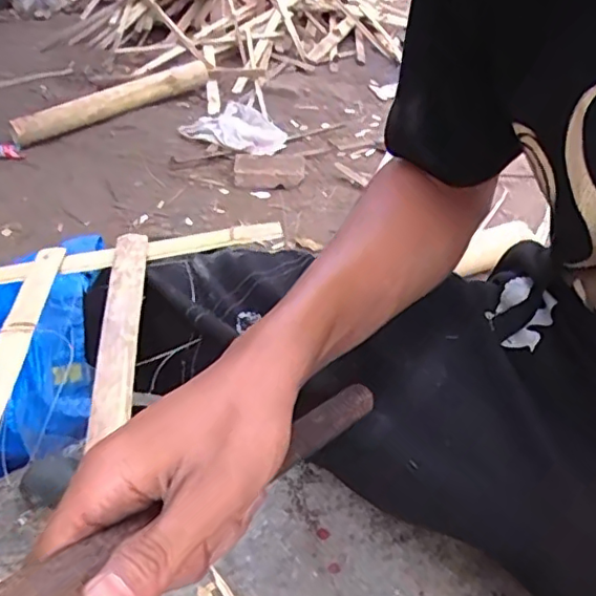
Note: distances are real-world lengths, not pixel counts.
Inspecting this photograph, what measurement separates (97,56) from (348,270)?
71.24 inches

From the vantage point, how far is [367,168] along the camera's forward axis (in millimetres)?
1427

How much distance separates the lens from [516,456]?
1.187ft

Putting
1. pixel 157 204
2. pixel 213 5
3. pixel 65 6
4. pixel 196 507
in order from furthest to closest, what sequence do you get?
pixel 65 6
pixel 213 5
pixel 157 204
pixel 196 507

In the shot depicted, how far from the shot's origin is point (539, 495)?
34.2 cm

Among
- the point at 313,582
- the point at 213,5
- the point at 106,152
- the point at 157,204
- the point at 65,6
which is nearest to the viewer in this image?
the point at 313,582

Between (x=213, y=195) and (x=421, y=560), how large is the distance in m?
1.03

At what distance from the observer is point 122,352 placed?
1.548 feet

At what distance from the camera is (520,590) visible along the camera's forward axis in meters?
0.43

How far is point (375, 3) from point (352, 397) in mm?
2030

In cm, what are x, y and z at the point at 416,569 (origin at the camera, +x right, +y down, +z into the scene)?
(8.4, 19.3, 44.0)

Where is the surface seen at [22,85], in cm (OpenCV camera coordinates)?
(-77.6, -59.9, 173.9)

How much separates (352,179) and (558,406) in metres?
1.07

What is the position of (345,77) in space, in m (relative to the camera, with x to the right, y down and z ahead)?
(0.143, -0.661, 1.846)

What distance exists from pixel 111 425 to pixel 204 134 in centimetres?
117.5

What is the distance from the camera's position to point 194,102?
65.45 inches

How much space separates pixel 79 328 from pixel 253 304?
0.713ft

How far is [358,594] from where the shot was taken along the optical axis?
428 mm

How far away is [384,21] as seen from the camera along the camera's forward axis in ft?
6.65

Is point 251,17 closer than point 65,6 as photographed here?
Yes

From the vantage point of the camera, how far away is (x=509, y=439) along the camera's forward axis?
0.37 meters

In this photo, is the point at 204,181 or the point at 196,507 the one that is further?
the point at 204,181
